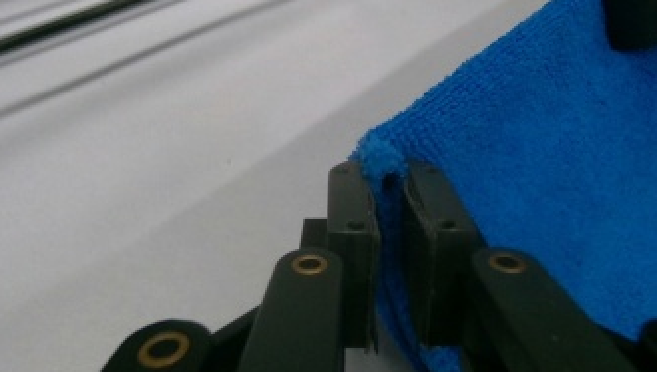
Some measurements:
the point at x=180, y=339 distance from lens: 6.1 centimetres.
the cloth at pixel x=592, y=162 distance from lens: 14.3 centimetres.
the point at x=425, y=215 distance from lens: 8.0 centimetres.
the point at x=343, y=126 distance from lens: 15.8 centimetres.
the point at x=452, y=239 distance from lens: 7.3 centimetres.
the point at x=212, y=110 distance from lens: 15.2 centimetres.
